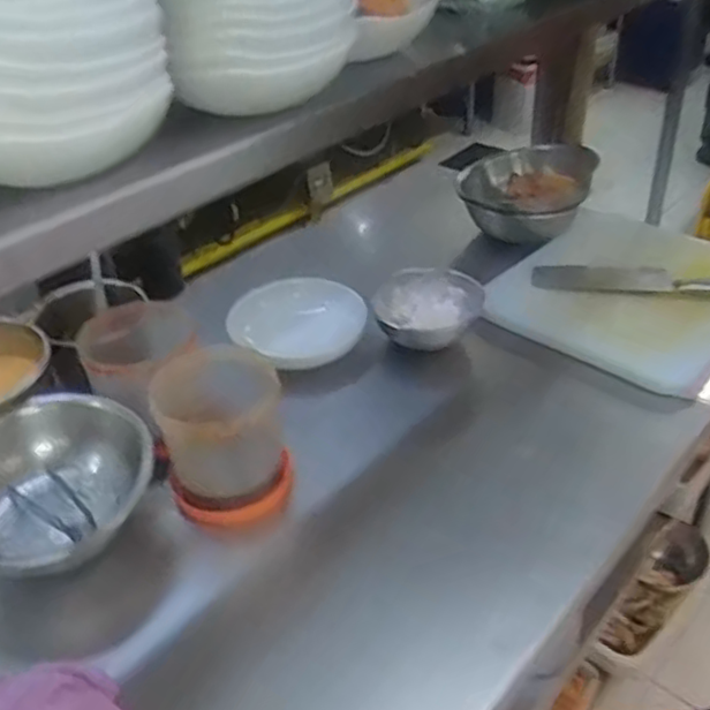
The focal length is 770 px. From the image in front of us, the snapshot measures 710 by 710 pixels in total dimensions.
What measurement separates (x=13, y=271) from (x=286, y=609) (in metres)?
0.57

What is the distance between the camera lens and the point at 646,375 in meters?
1.06

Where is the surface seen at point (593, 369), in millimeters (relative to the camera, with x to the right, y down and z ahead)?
(330, 20, 1064)

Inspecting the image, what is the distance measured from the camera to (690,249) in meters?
1.25

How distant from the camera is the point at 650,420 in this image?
992 millimetres

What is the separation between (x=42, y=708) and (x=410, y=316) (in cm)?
73.9

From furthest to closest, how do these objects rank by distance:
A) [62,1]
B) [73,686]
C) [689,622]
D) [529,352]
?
[689,622]
[529,352]
[73,686]
[62,1]

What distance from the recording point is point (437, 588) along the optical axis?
87.2 centimetres

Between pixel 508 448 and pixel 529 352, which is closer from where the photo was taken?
pixel 508 448

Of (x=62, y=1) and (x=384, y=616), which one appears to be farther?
(x=384, y=616)

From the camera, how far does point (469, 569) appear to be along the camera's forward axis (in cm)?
86.6

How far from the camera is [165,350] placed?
104.1 centimetres

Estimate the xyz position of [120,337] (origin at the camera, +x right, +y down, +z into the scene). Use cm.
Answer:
(-31.0, -2.4, 101.1)

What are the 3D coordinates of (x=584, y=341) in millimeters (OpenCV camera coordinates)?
(330, -19, 1101)

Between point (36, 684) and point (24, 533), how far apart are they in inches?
7.76

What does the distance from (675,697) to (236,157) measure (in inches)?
58.56

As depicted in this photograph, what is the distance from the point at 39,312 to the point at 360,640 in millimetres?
615

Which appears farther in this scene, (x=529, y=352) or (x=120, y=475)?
(x=529, y=352)

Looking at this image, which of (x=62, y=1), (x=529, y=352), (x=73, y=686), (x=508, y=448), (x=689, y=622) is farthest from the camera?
(x=689, y=622)

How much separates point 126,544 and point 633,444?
2.107 feet

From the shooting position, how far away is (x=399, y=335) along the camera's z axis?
1105 millimetres

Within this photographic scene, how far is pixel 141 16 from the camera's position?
0.47 metres

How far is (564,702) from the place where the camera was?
4.107 ft
